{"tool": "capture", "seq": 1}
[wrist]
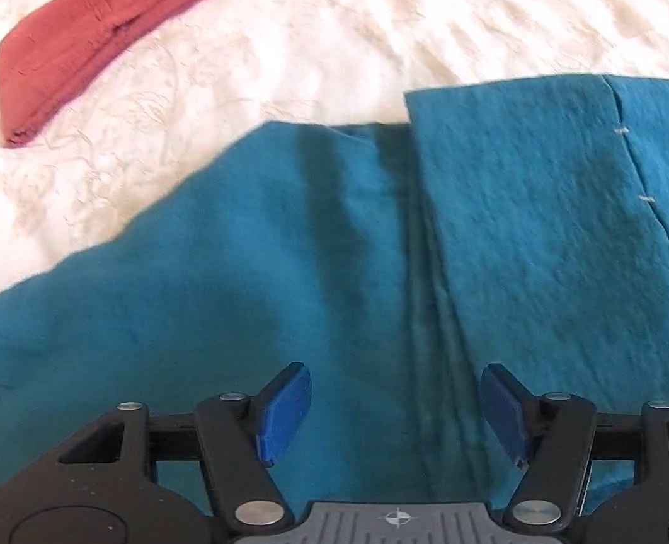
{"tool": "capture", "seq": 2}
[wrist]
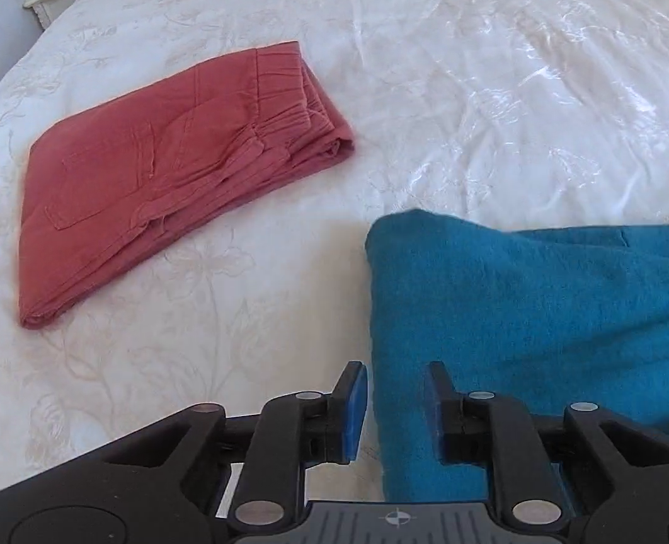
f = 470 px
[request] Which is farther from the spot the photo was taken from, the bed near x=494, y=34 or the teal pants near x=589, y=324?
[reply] The bed.
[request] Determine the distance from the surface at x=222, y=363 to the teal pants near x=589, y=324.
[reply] 21.6 centimetres.
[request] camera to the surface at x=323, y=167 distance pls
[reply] 35.2 centimetres.
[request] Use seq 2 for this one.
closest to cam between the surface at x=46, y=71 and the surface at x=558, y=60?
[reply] The surface at x=558, y=60.
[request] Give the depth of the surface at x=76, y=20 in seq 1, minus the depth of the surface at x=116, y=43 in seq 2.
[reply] -14.2 centimetres.
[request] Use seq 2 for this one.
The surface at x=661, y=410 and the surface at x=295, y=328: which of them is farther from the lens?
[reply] The surface at x=295, y=328.
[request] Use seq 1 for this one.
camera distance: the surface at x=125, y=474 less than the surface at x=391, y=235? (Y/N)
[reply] Y.
